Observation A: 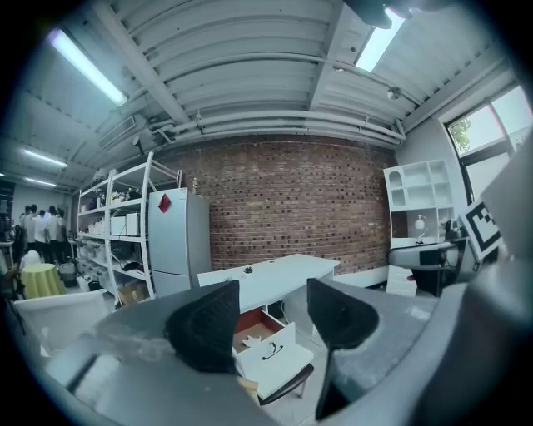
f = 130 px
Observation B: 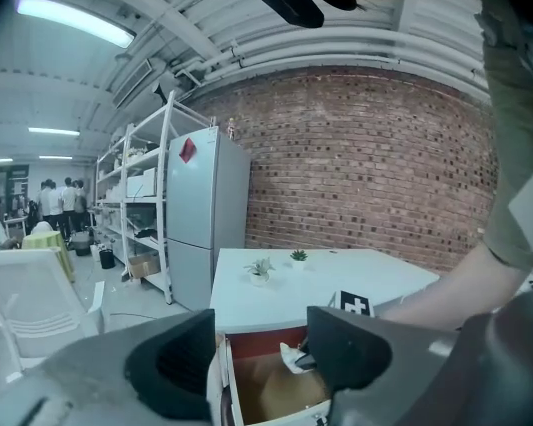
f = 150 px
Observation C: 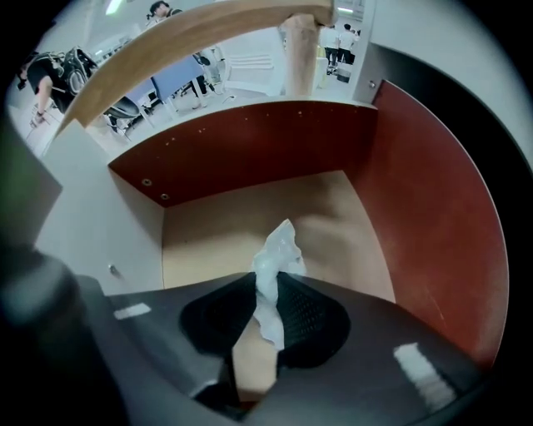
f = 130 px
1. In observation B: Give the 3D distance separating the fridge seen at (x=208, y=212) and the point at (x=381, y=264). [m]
1.14
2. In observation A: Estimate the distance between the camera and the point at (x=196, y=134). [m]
1.50
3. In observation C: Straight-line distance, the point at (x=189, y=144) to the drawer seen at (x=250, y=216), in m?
0.10
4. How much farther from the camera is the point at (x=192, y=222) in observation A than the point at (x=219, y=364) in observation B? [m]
0.89
